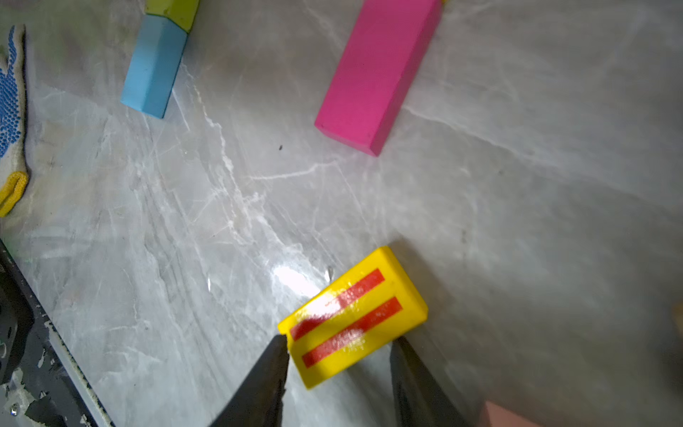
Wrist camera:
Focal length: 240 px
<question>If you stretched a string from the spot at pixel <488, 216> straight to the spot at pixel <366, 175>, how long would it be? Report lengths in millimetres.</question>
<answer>50</answer>
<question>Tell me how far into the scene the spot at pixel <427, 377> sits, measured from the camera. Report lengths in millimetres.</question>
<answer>72</answer>
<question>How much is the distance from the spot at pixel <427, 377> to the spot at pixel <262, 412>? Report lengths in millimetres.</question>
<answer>48</answer>
